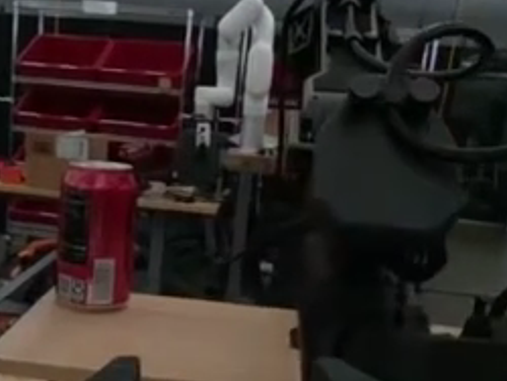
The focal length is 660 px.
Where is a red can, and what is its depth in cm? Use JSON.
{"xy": [100, 187], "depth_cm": 54.0}
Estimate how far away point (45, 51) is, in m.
3.83
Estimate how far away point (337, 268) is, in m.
0.32
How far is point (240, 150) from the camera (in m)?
2.60
